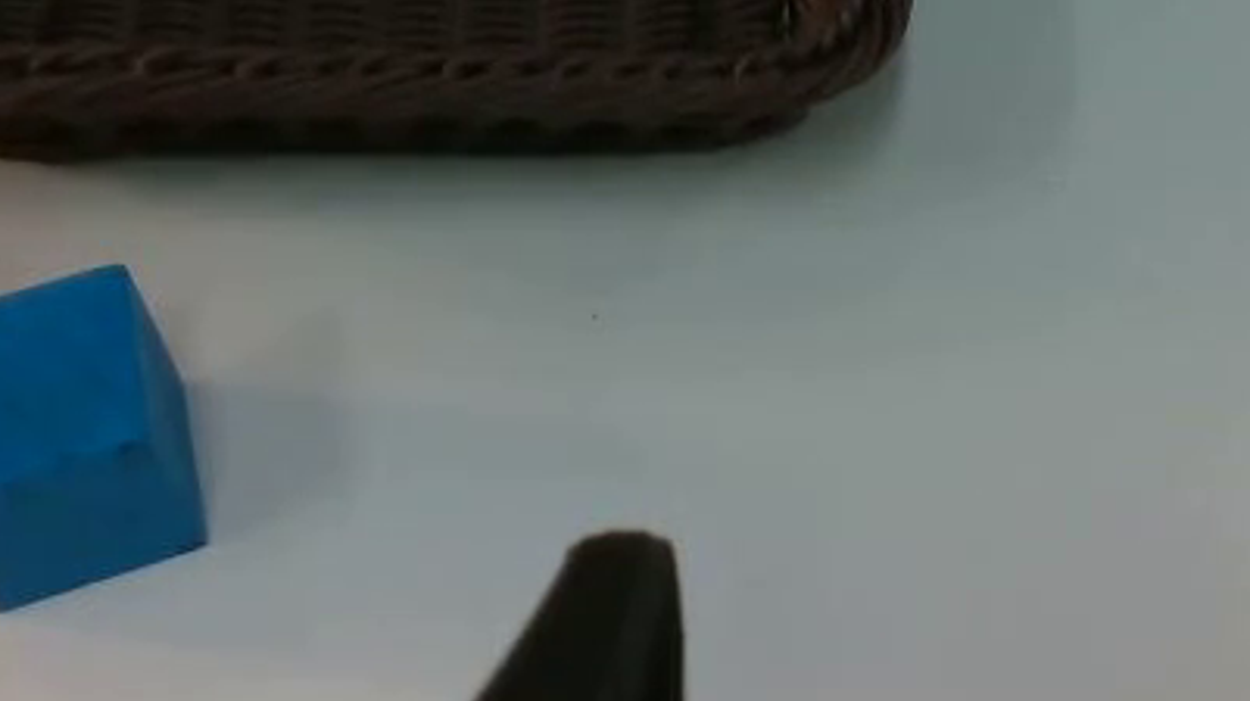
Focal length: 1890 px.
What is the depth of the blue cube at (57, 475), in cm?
43.0
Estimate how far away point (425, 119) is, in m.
0.469
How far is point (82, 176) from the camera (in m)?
0.515
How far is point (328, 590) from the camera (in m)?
0.432
